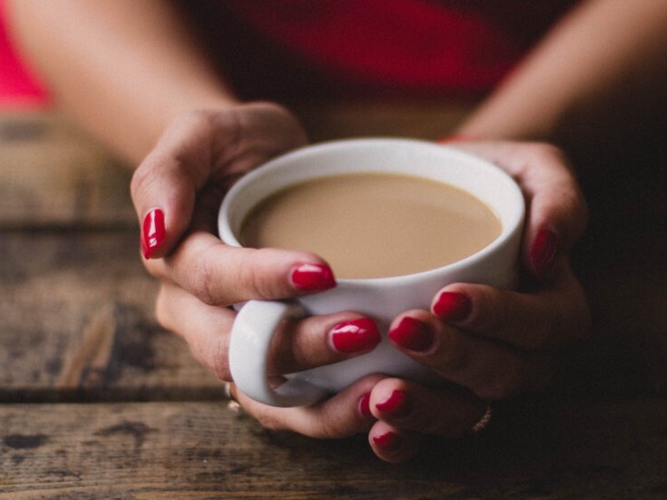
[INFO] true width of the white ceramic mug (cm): 10
